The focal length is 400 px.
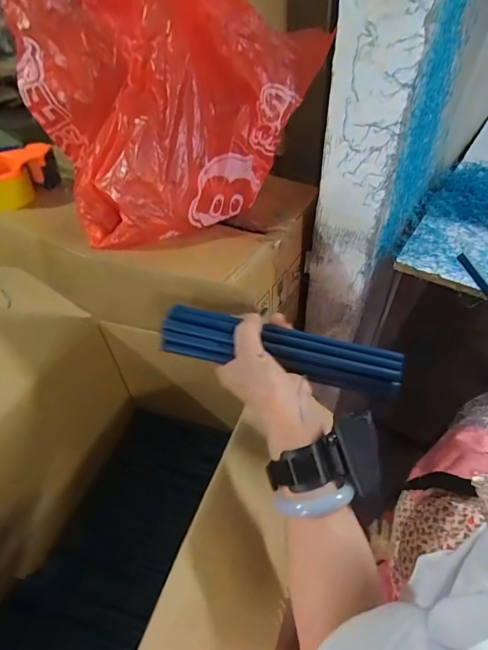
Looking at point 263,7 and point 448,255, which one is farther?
point 263,7

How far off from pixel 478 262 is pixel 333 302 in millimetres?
251

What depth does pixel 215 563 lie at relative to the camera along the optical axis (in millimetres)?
366

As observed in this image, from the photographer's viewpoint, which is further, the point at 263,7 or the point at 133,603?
the point at 263,7

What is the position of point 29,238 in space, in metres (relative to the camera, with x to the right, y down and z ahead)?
(-0.326, -0.129, 0.642)

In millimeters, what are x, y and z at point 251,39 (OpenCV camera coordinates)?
(12, -363, 538)

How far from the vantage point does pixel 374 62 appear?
50.0cm

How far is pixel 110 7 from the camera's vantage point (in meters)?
0.565

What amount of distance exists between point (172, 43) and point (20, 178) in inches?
12.95

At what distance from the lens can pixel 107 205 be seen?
0.584m

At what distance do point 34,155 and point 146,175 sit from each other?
266 mm

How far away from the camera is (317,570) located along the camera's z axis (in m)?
0.326

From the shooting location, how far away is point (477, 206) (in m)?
0.738

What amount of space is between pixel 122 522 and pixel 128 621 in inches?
5.53

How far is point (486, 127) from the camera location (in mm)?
1114

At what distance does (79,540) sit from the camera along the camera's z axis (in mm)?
596

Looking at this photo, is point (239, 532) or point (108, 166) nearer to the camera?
point (239, 532)

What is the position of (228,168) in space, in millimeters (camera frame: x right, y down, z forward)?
(-20, -228, 608)

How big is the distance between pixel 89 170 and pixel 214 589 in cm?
53.4

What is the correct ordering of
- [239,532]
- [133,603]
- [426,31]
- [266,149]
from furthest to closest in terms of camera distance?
1. [266,149]
2. [133,603]
3. [426,31]
4. [239,532]

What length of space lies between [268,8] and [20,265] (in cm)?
68.1

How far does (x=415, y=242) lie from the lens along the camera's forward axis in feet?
2.274

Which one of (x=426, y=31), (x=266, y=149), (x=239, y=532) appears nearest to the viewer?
(x=239, y=532)
